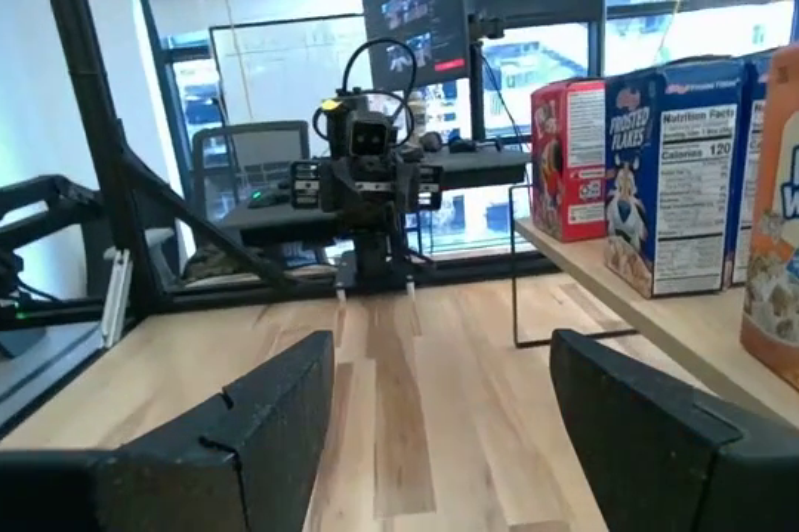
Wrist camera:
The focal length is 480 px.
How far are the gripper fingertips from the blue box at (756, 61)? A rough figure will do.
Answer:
9 inches.
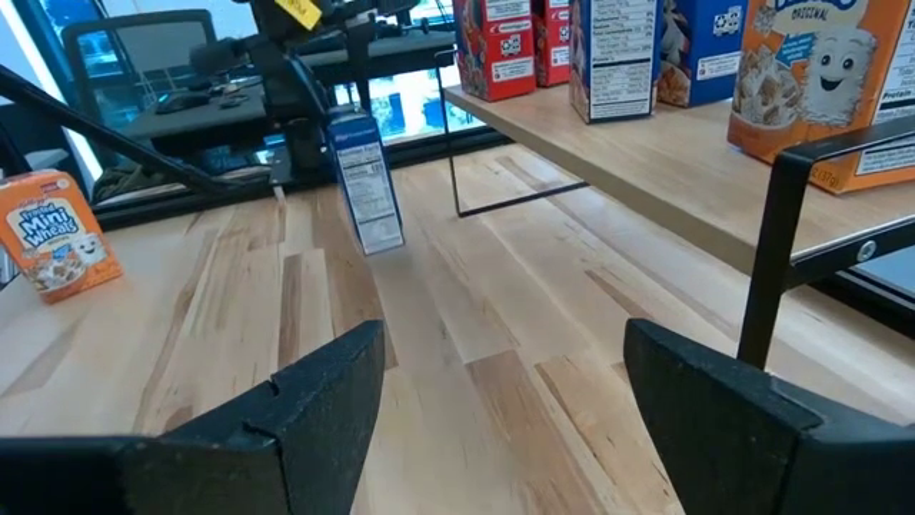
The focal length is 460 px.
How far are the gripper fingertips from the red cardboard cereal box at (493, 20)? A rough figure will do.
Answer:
13 inches.
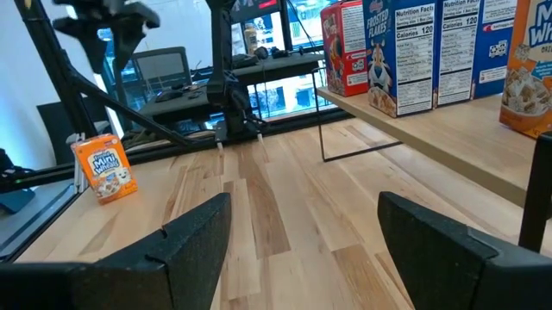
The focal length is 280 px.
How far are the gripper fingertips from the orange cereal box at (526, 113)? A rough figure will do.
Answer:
8 inches.
